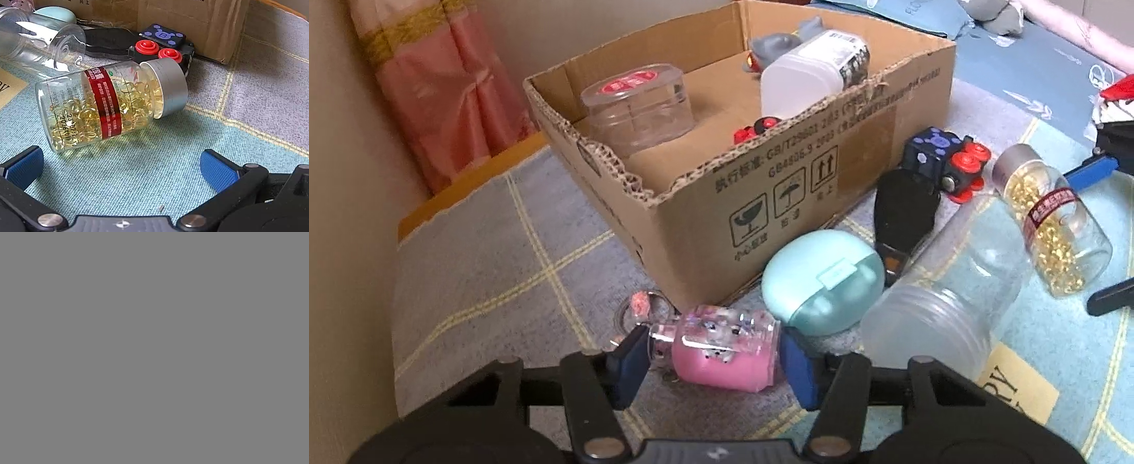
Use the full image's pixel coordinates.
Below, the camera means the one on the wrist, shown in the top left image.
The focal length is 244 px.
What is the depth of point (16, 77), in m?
0.21
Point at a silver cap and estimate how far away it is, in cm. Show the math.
Position in the image: (172, 87)
Endpoints: (159, 59), (174, 112)
Span in the image = √((174 - 159)² + (112 - 59)²) = 55 px
Physical span ≈ 3.6 cm
Distance from the camera = focal length · physical span / span in the image = 244 · 3.6 / 55 = 16.0 cm
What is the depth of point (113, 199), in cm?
13.2
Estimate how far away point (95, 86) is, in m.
0.14
